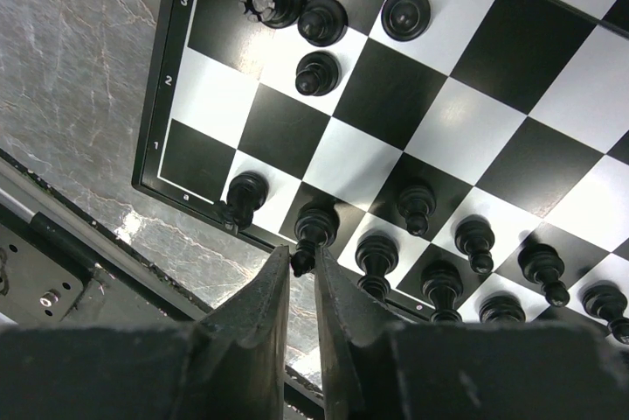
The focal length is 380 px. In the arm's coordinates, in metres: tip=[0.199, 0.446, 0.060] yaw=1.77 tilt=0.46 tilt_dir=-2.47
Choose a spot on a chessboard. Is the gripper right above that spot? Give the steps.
Chessboard: pixel (513, 108)
Where the gripper would land: (311, 230)
Gap right in the image: about 0.072 m
Gap up in the image: about 0.054 m
Image right, in the arm's axes = (cos(yaw), sin(yaw)) = (cos(1.77), sin(1.77)) = (-0.198, 0.980)
Image up, in the arm's axes = (-sin(yaw), cos(yaw)) = (-0.980, -0.198)
Move = gap right * image right + gap up * image up = 0.072 * (-0.198, 0.980) + 0.054 * (-0.980, -0.198) = (-0.067, 0.060) m
Target = tip + move = (0.199, 0.446) + (-0.067, 0.060) = (0.132, 0.506) m
Length of the move = sqrt((-0.067)^2 + 0.060^2) = 0.090 m
Lined up (within 0.02 m)? 0.090 >= 0.02, so no
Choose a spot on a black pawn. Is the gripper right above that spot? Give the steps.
Black pawn: pixel (605, 301)
Where the gripper would land: (311, 230)
Gap right in the image: about 0.126 m
Gap up in the image: about -0.023 m
Image right, in the arm's axes = (cos(yaw), sin(yaw)) = (cos(1.77), sin(1.77)) = (-0.198, 0.980)
Image up, in the arm's axes = (-sin(yaw), cos(yaw)) = (-0.980, -0.198)
Move = gap right * image right + gap up * image up = 0.126 * (-0.198, 0.980) + (-0.023) * (-0.980, -0.198) = (-0.002, 0.128) m
Target = tip + move = (0.199, 0.446) + (-0.002, 0.128) = (0.197, 0.574) m
Length of the move = sqrt((-0.002)^2 + 0.128^2) = 0.128 m
Lined up (within 0.02 m)? 0.128 >= 0.02, so no
